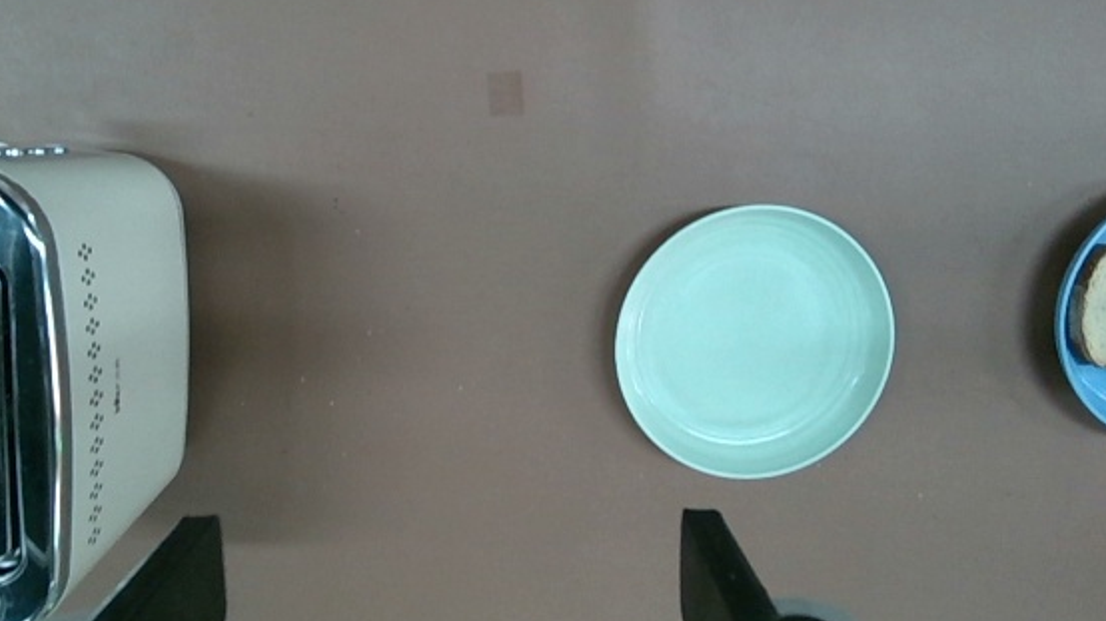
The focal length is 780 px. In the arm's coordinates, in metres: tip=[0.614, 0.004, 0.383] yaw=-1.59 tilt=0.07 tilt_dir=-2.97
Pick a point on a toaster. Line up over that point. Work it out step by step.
Toaster: at (26, 278)
Where the gripper would land: (483, 241)
Offset right in the picture ≈ -0.213 m
Offset up in the picture ≈ 0.017 m (measured in the arm's xy plane; from this camera angle, the point appears below the landing spot)
Picture right, in the arm's axes = (cos(yaw), sin(yaw)) = (cos(-1.59), sin(-1.59)) = (-0.019, -1.000)
Picture up, in the arm's axes = (-sin(yaw), cos(yaw)) = (1.000, -0.019)
Move = offset right × picture right + offset up × picture up = -0.213 × (-0.019, -1.000) + 0.017 × (1.000, -0.019) = (0.021, 0.213) m
New position = tip + move = (0.614, 0.004) + (0.021, 0.213) = (0.635, 0.217) m
Distance to move = √(0.021² + 0.213²) = 0.214 m
Lined up to begin with (within 0.02 m)? 0.214 ≥ 0.02, so no
